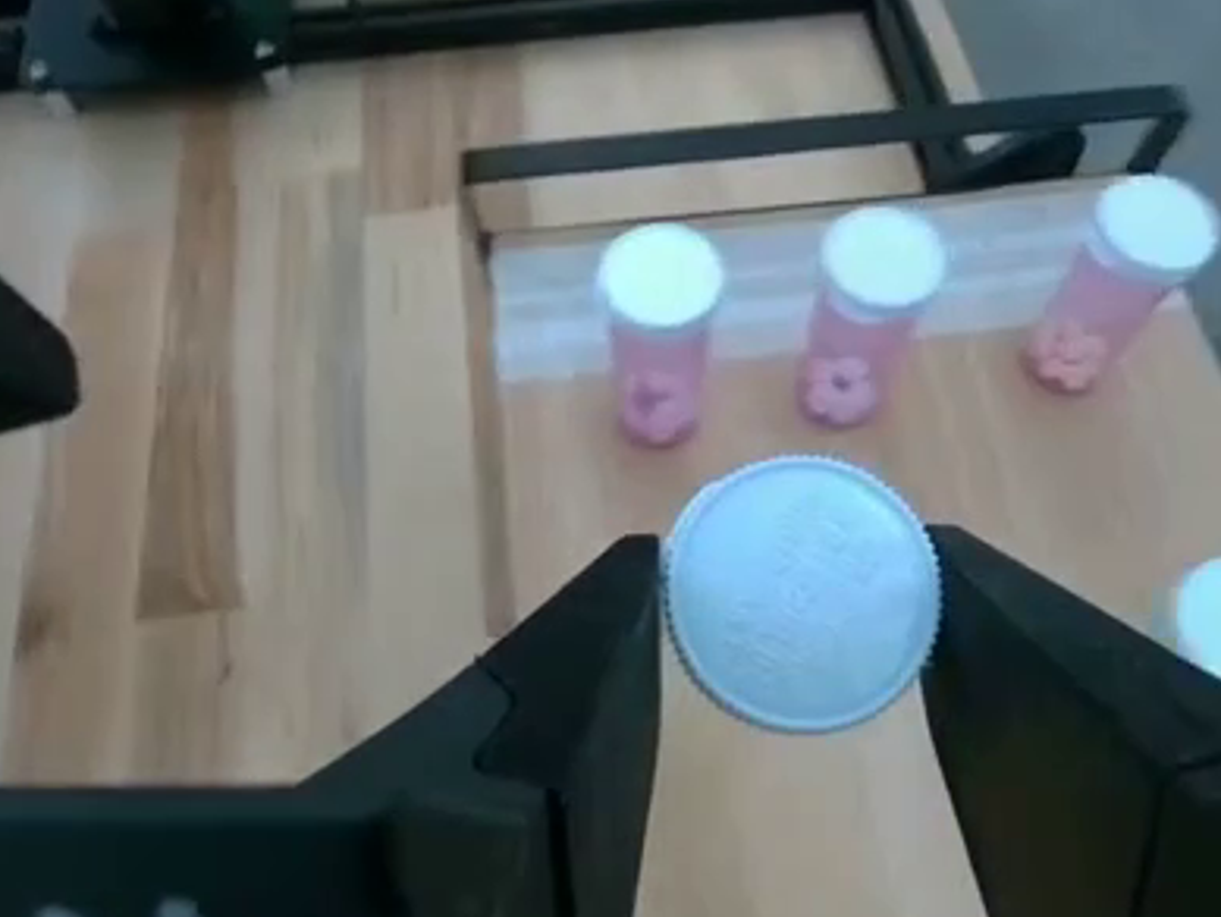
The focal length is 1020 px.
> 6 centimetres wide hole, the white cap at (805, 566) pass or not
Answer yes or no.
Yes
